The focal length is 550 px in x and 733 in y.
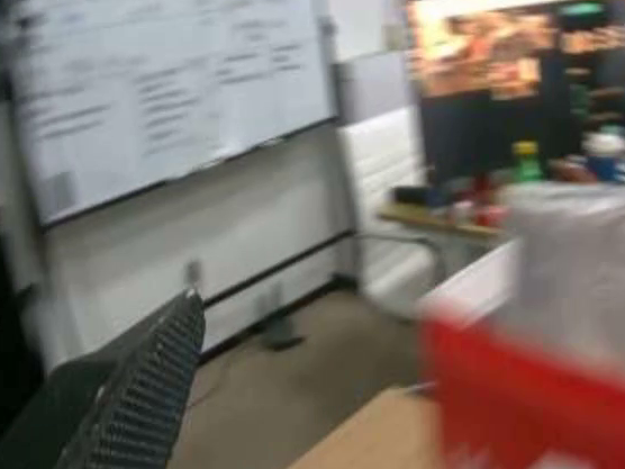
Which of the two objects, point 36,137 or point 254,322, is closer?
point 36,137

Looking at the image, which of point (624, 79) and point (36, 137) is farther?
point (36, 137)

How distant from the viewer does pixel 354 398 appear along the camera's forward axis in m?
2.393

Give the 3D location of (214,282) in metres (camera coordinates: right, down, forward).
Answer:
(-0.497, 0.188, 2.908)

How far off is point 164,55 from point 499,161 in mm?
1602

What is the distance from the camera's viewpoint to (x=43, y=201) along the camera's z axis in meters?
2.236

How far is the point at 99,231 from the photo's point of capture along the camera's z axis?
8.377 ft

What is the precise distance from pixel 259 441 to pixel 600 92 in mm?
1617

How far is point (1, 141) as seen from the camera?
224.9 centimetres

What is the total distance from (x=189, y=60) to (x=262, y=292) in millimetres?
1038

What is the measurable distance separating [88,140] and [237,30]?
0.769 m

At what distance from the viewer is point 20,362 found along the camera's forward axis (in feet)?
7.934

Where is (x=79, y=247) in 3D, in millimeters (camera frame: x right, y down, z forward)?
(-1003, 44, 2511)

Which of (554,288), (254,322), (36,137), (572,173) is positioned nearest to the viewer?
(554,288)

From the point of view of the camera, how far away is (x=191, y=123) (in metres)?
2.539

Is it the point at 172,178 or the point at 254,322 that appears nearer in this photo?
the point at 172,178

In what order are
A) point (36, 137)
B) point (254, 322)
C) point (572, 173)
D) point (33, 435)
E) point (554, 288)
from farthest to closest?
point (254, 322), point (36, 137), point (572, 173), point (554, 288), point (33, 435)

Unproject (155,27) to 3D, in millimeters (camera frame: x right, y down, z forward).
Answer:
(-655, -659, 2413)

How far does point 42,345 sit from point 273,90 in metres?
1.343

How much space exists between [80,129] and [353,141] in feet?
3.665

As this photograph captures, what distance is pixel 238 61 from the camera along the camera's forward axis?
2648 millimetres

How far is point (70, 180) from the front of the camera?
7.490 feet

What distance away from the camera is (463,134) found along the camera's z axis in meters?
1.368
